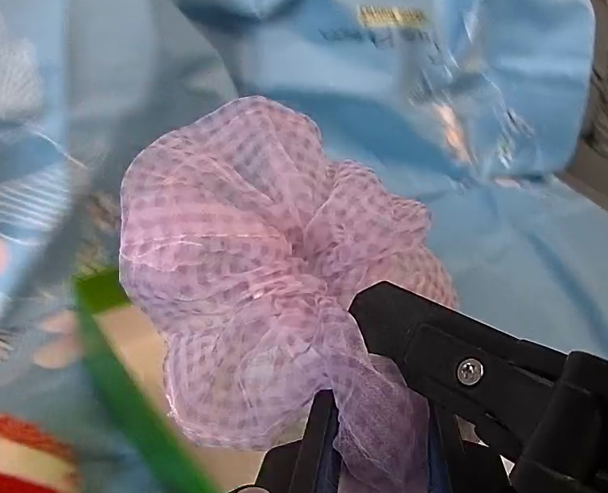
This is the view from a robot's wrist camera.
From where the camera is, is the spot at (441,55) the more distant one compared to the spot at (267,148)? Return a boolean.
True

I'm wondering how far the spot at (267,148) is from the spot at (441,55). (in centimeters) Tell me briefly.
approx 45.1 cm

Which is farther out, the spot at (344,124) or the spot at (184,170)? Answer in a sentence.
The spot at (344,124) is further away.

